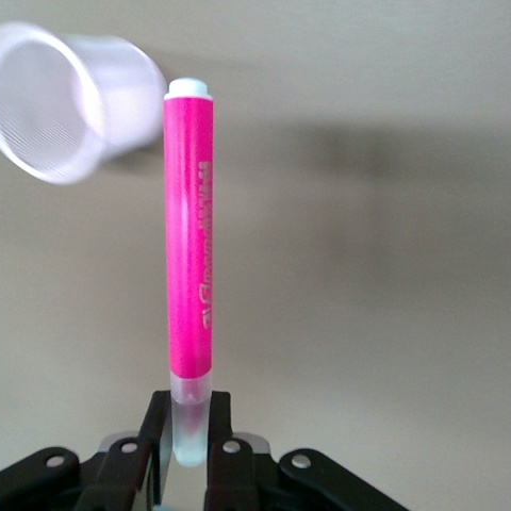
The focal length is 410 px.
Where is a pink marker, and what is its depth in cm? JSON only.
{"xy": [187, 103], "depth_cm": 11.3}
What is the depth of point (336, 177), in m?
0.307
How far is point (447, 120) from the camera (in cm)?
26.8
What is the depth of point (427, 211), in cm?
29.6
